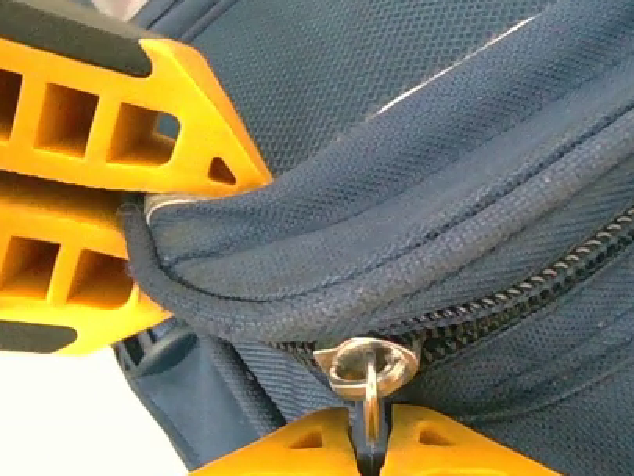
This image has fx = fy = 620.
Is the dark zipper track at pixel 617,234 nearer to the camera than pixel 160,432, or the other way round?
dark zipper track at pixel 617,234

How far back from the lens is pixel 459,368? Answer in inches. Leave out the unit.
4.0

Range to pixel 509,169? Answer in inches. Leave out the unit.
3.2

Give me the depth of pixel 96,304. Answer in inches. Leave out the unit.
4.4

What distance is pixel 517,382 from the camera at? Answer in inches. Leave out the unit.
4.0

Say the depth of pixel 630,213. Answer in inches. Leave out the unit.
3.6

